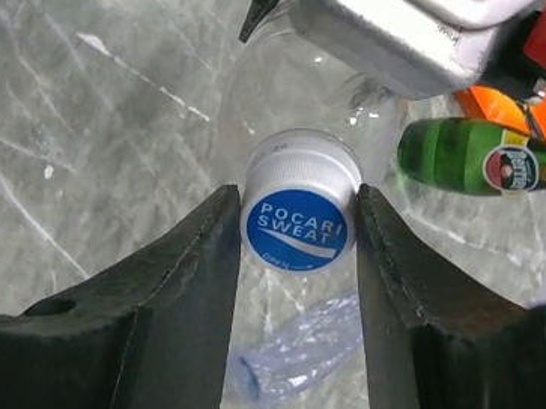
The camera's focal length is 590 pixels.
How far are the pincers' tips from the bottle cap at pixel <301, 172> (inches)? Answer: 0.5 inches.
